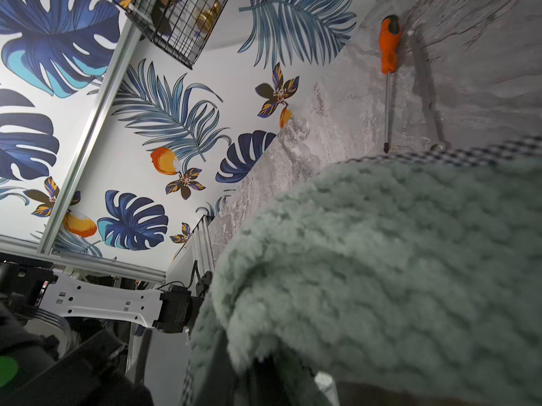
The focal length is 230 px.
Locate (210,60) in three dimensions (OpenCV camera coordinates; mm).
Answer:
(-143, -310, 508)

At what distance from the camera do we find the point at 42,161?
0.492 meters

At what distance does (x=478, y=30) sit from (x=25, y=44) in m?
0.761

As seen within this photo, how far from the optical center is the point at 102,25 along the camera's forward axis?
1.328 feet

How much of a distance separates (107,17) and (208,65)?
0.685ft

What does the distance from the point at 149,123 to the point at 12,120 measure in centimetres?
27.9

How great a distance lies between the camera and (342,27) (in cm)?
58.0

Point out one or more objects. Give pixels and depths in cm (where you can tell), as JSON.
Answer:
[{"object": "pale green cloth", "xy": [402, 264]}, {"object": "orange screwdriver", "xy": [389, 45], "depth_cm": 42.5}]

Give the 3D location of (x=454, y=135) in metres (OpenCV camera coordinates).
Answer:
(0.238, -0.083, 0.331)

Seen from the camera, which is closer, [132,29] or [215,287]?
[215,287]

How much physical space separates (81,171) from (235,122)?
16.50 inches

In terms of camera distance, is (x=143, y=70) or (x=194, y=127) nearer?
(x=143, y=70)

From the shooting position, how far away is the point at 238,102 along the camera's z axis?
588 millimetres

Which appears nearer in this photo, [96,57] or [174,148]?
[96,57]

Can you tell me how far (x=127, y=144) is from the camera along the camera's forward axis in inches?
21.37

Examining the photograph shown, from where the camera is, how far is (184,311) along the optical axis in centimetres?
47.7

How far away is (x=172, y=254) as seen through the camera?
81.5 centimetres

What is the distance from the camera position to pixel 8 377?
0.271ft
